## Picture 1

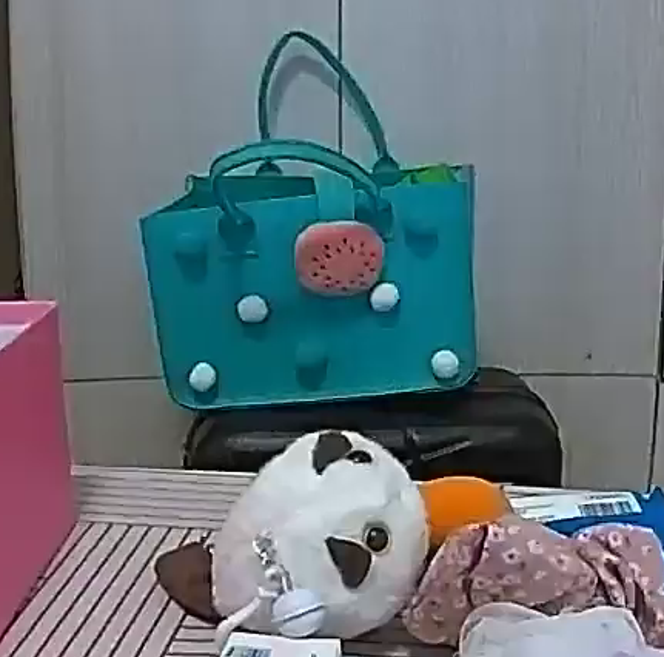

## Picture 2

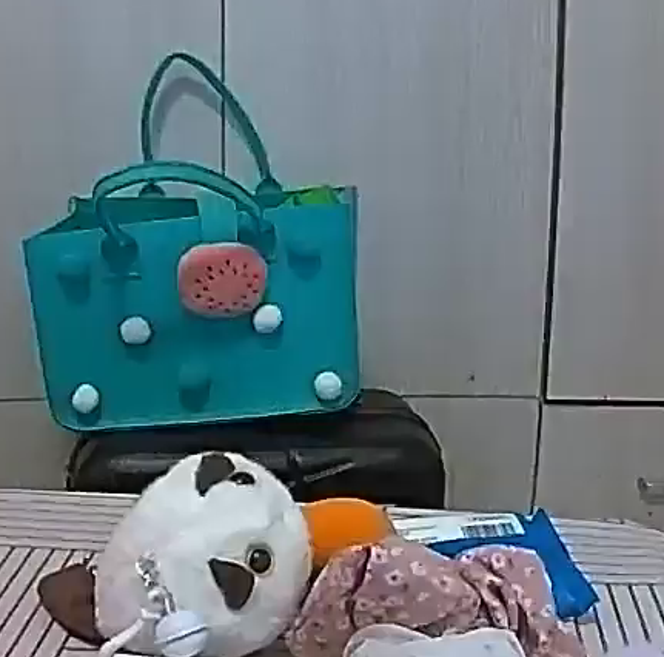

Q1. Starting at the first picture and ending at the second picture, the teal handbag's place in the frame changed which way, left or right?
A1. left

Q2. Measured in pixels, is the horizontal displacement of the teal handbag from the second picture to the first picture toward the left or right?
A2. right

